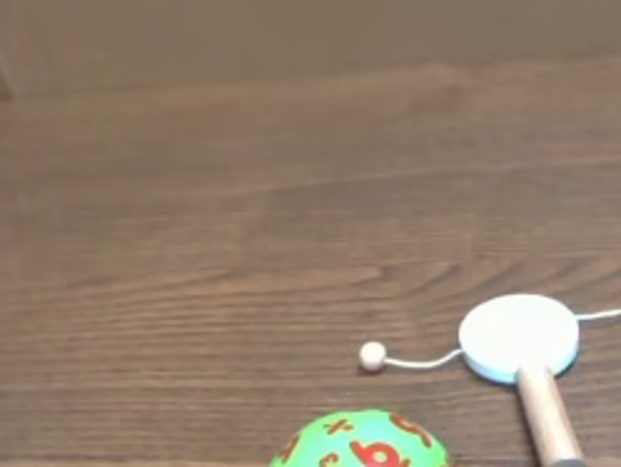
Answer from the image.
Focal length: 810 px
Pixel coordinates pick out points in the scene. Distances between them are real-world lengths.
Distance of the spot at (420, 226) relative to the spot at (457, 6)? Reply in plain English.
Best guess: 21.6 centimetres.
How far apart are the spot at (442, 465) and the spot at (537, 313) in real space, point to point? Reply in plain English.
They're about 12.8 centimetres apart.
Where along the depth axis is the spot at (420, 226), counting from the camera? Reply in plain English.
Close to 43.3 centimetres.
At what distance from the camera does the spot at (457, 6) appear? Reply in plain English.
Close to 57.1 centimetres.
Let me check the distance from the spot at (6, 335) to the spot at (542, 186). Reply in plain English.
They're about 29.2 centimetres apart.
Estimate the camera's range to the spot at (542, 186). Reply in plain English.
Close to 44.3 centimetres.
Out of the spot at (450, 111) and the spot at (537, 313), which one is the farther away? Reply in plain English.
The farther one is the spot at (450, 111).
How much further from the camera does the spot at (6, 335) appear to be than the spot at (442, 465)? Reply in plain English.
Just about 18.7 centimetres.
